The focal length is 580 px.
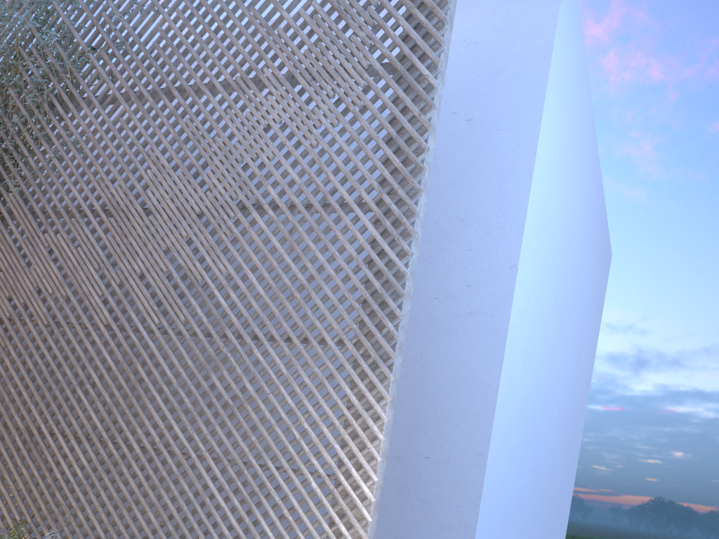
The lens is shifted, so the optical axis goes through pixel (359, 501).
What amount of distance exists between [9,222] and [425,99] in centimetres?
305

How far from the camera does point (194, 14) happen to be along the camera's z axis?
362cm

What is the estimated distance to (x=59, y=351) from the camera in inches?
157

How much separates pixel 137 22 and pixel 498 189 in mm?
2648

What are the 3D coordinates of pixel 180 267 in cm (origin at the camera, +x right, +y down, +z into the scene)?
(-115, -150, 370)

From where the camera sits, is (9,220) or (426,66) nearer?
(426,66)

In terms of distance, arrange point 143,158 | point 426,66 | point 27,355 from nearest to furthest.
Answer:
1. point 426,66
2. point 143,158
3. point 27,355

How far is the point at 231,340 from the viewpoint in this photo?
3.48 m

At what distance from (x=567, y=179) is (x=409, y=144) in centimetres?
227

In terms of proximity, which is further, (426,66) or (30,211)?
(30,211)

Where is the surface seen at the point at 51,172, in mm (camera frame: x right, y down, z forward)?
(-2138, -2289, 4012)

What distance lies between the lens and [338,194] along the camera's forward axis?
14.7ft

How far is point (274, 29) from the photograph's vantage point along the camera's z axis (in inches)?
138

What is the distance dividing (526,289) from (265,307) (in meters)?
1.92

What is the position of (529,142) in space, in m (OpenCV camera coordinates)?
(1.13, -2.39, 3.85)

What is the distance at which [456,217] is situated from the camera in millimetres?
4055

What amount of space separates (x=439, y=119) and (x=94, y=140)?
7.84ft

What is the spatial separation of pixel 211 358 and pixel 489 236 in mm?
2059

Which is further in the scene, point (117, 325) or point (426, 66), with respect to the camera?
point (117, 325)

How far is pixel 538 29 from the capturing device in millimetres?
3848

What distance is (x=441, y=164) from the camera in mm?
4122

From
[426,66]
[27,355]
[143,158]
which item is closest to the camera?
[426,66]

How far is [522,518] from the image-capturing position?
5.30m
